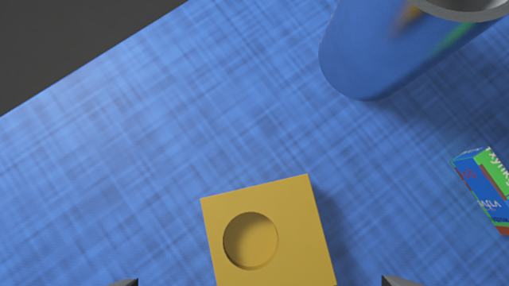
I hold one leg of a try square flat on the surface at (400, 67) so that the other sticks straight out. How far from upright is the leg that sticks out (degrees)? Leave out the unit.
90
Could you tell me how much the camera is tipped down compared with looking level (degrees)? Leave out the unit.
79
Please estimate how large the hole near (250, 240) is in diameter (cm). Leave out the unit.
3.0
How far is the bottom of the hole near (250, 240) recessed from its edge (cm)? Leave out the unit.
1.0
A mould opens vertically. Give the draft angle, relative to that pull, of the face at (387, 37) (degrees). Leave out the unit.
0
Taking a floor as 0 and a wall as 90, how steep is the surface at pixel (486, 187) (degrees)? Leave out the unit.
90
